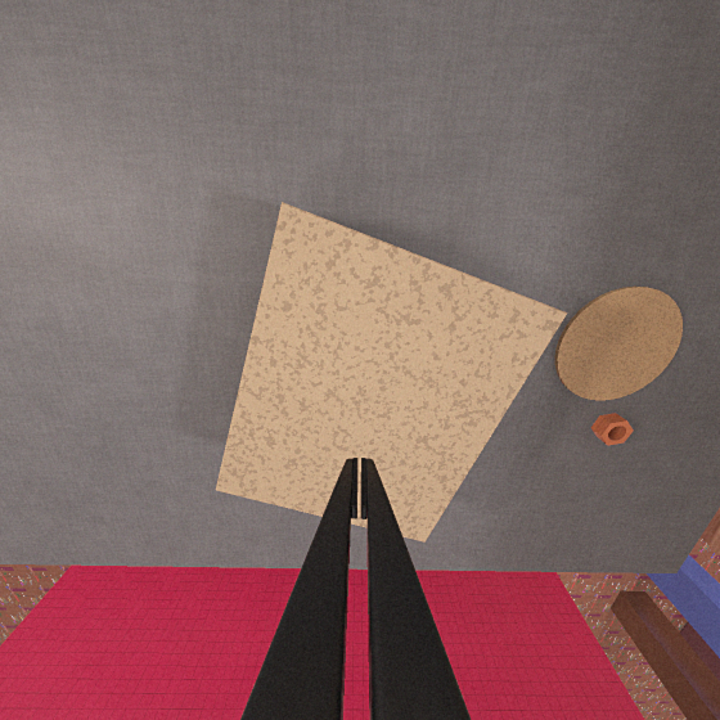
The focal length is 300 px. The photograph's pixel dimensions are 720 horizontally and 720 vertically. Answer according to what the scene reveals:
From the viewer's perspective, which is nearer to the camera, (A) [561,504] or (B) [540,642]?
(A) [561,504]

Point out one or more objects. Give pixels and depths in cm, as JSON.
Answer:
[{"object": "coaster", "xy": [619, 342], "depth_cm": 25.7}, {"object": "nut", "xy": [616, 433], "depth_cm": 28.8}, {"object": "box", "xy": [373, 372], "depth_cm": 19.5}]

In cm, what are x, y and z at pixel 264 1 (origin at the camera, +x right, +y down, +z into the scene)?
(-5.8, -21.5, 17.8)

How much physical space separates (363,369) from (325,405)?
0.122 ft

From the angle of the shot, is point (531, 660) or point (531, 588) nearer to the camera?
point (531, 660)

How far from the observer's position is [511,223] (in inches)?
8.84

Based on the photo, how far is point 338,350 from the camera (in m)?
0.19

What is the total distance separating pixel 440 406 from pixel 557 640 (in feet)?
1.99

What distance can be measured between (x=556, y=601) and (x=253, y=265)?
0.77 m

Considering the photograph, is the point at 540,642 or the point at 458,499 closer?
the point at 458,499

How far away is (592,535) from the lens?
0.35m

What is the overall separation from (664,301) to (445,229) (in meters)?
0.19

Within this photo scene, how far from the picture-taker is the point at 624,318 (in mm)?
249

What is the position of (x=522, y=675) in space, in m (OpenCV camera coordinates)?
(0.254, 0.493, 0.463)

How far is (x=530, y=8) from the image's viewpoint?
0.18 m

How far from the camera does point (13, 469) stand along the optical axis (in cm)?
30.7

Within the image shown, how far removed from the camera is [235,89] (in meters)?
0.19

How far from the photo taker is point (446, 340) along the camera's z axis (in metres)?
0.19
